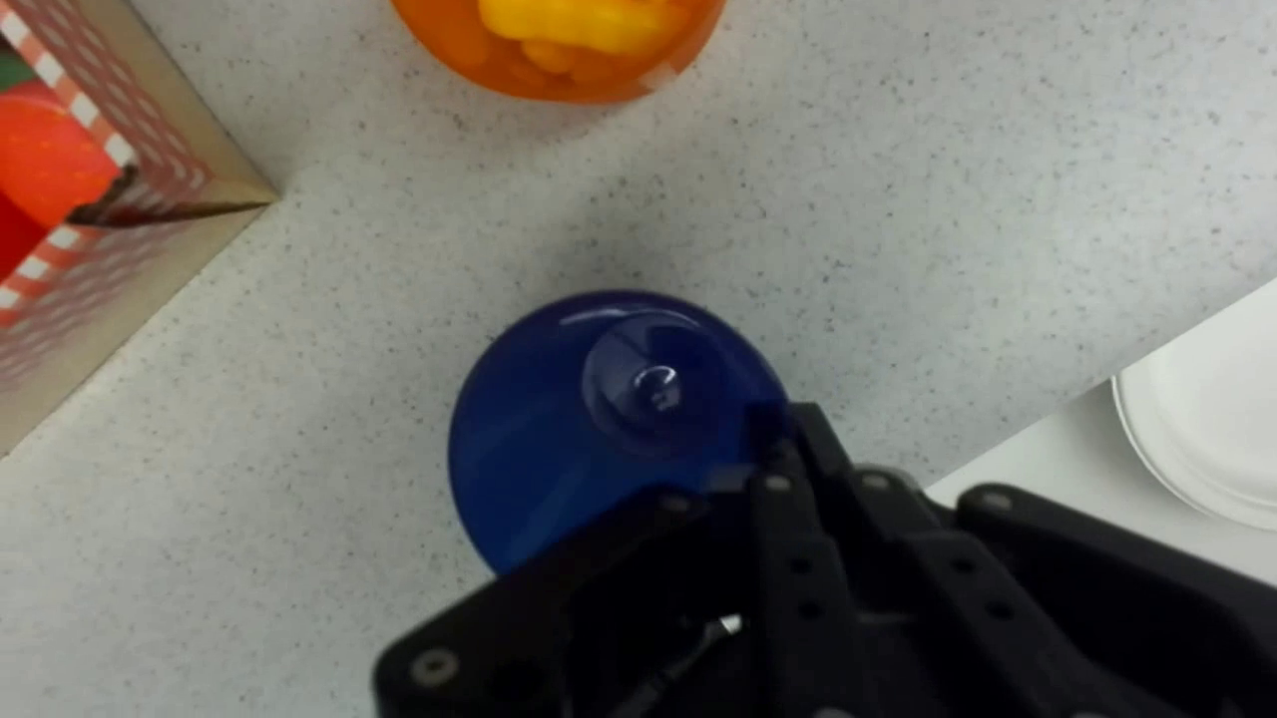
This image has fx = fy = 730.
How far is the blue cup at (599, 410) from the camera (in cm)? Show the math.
Real size ≈ 8.0 cm
Edge pixels: (448, 469), (755, 350)
Apparent size = √((755 − 448)² + (469 − 350)²) = 329 px
Depth = focal length × real size / apparent size = 730 × 8.0 / 329 = 17.8 cm
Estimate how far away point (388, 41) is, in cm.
23.3
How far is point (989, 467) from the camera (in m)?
0.375
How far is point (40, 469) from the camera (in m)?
0.286
